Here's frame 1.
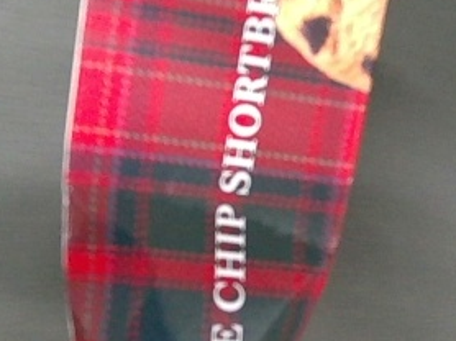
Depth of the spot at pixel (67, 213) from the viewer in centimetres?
9.1cm.
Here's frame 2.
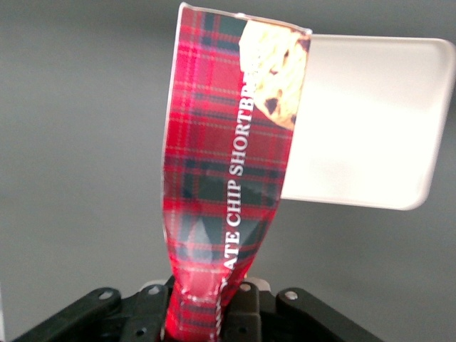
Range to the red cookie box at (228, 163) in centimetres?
9.5cm.
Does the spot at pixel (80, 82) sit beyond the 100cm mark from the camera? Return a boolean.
False
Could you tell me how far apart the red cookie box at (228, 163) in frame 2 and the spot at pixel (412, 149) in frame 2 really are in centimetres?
42.2cm.
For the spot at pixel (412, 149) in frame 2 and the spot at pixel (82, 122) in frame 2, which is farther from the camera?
The spot at pixel (82, 122) in frame 2.
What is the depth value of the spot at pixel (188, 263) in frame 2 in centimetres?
9.5cm.
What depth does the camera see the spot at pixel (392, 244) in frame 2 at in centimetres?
45.2cm.
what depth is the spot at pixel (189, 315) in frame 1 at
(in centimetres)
9.1cm.
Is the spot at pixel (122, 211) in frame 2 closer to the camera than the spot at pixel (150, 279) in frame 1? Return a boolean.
False
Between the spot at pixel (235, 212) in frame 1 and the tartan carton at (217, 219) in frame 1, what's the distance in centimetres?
0.3cm.
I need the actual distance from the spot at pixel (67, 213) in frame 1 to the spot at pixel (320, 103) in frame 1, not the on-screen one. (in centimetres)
3.9cm.
